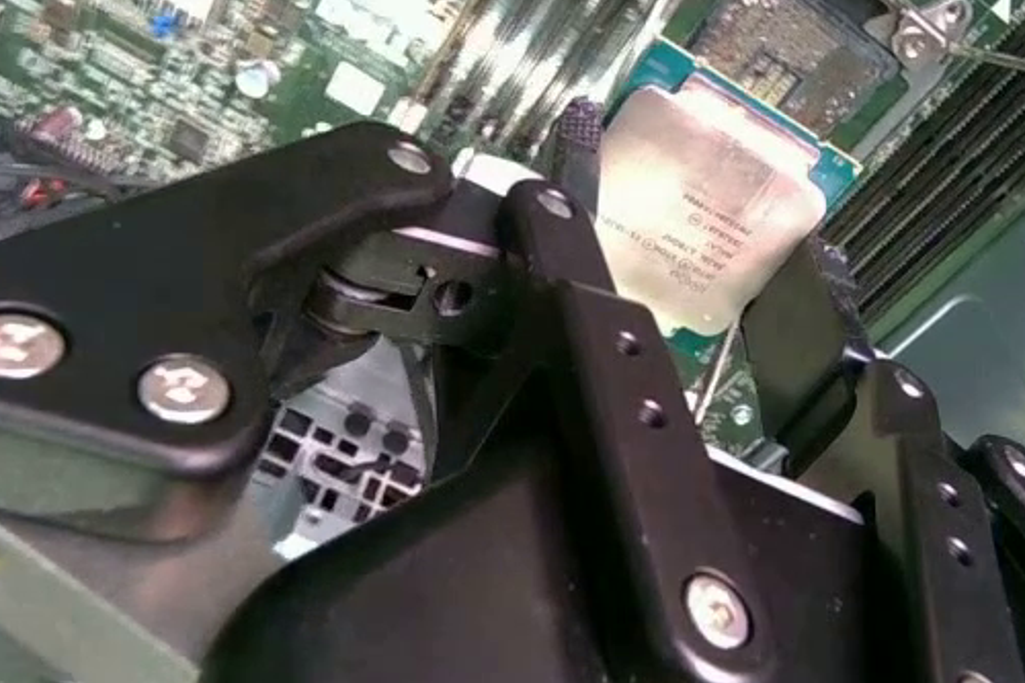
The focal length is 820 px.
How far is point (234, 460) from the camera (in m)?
0.061
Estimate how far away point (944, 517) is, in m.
0.089
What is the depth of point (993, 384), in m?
0.228
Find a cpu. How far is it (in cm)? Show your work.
Location: (722, 187)
Endpoints: (600, 145), (779, 265)
Apparent size = √((779 − 600)² + (265 − 145)²) = 216 px
True size ≈ 4.1 cm
Depth = focal length × true size / apparent size = 820 × 4.1 / 216 = 15.6 cm
